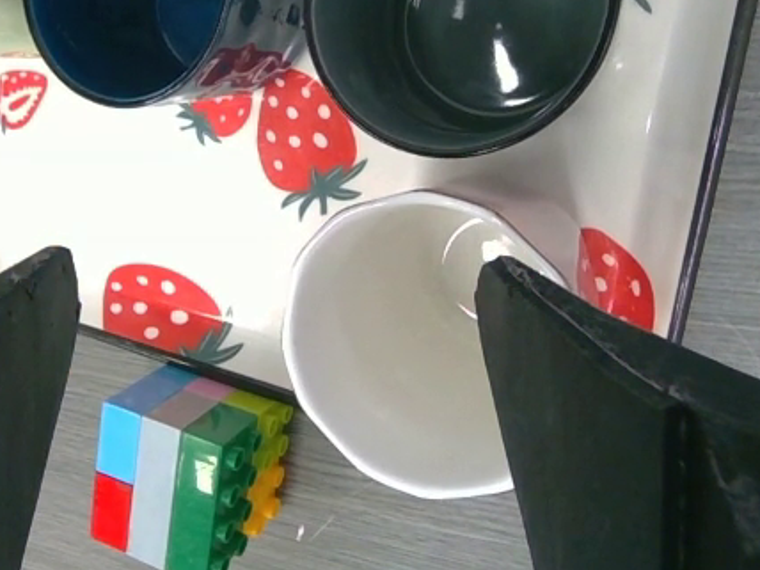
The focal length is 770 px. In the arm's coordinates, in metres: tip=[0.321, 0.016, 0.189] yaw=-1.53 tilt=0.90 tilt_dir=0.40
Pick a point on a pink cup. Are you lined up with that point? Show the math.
Pink cup: at (418, 334)
Going straight down, the gripper lands at: (387, 226)
Gap right in the image ≈ -0.001 m
Gap up in the image ≈ -0.040 m
Image right, in the arm's axes = (cos(yaw), sin(yaw)) = (cos(-1.53), sin(-1.53)) = (0.041, -0.999)
Image up, in the arm's axes = (-sin(yaw), cos(yaw)) = (0.999, 0.041)
Move = gap right · image right + gap up · image up = -0.001 · (0.041, -0.999) + (-0.040) · (0.999, 0.041) = (-0.040, -0.001) m
Target = tip + move = (0.321, 0.016) + (-0.040, -0.001) = (0.281, 0.015) m
Length of the move = √((-0.040)² + (-0.001)²) = 0.040 m
Lined up (within 0.02 m)? 0.040 ≥ 0.02, so no
